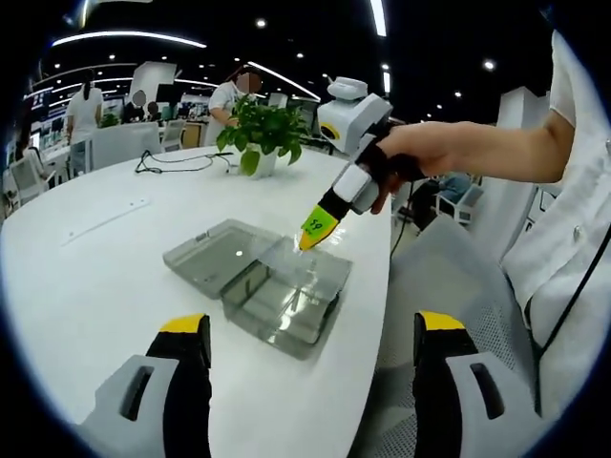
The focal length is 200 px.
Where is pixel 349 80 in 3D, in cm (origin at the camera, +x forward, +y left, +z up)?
(17.1, -4.3, 15.9)

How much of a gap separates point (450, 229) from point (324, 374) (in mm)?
311

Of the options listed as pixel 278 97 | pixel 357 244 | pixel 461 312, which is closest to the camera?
pixel 461 312

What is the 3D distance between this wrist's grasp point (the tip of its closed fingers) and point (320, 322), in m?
0.142

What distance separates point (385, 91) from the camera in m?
3.886

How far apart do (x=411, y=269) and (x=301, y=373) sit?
0.871 ft

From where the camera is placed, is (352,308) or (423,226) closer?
(352,308)

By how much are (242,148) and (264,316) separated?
1.900 ft

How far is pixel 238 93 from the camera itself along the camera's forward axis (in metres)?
1.338

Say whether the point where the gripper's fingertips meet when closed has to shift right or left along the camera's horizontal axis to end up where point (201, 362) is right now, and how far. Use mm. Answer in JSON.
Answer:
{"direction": "left", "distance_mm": 46}

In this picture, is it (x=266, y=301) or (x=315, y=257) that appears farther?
(x=315, y=257)

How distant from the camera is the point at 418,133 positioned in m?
0.164

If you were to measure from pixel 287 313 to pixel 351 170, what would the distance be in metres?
0.189

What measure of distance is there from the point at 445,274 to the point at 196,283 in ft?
1.142

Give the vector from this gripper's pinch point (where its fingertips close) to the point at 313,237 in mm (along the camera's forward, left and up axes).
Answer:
(79, 0, 50)

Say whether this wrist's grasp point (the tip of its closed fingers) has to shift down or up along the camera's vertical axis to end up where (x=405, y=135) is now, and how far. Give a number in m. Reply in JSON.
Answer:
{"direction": "up", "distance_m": 0.150}

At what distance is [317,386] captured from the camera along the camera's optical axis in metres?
0.161

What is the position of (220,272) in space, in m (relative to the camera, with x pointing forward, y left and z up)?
(0.242, 0.118, -0.058)

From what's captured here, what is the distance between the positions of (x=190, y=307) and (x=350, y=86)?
1.044ft

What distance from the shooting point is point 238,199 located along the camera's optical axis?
1.678 ft

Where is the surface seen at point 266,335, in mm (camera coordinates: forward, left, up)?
(187, 45, -113)

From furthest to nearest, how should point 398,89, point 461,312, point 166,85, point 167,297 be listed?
point 398,89
point 166,85
point 167,297
point 461,312

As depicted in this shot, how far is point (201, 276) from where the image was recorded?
8.93 inches

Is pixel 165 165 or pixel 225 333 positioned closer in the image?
pixel 225 333

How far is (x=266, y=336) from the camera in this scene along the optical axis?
18.9 centimetres

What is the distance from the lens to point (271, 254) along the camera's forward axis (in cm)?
29.0

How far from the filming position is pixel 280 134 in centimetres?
62.8
